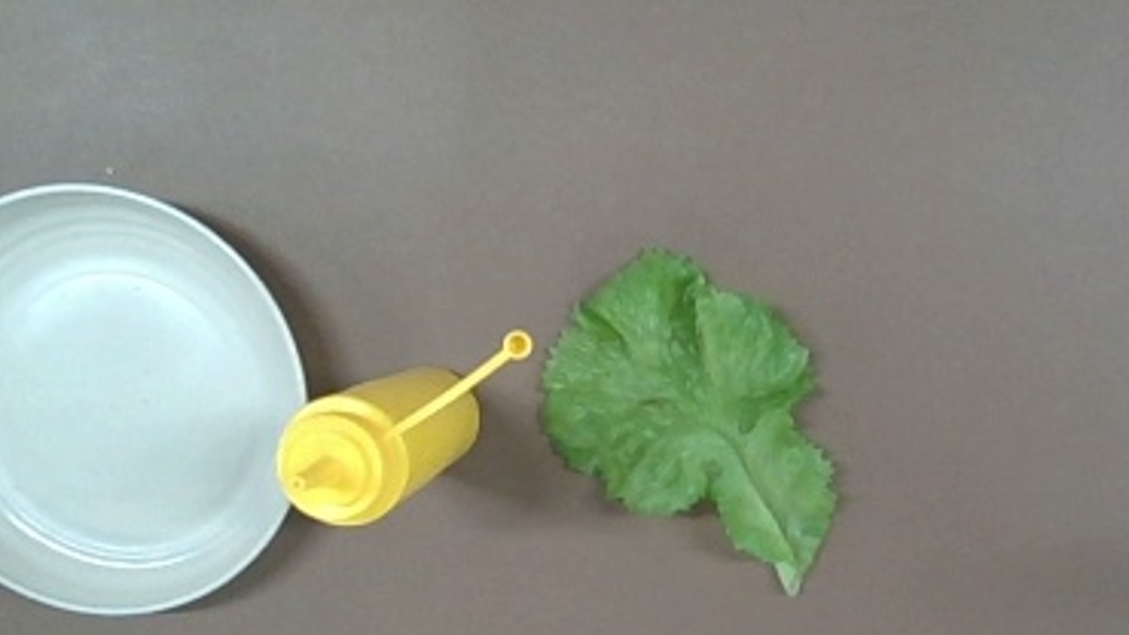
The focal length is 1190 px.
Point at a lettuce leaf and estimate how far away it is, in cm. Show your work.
Position in the image: (675, 377)
Edges: (565, 326), (831, 486)
Size in pixels = sqrt((831 - 565)^2 + (486 - 326)^2) = 310 px
Actual size ≈ 14.5 cm
Distance from the camera = focal length * actual size / size in pixels = 1190 * 14.5 / 310 = 55.7 cm
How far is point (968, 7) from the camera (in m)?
0.522
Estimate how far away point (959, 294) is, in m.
0.546
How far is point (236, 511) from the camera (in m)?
0.556
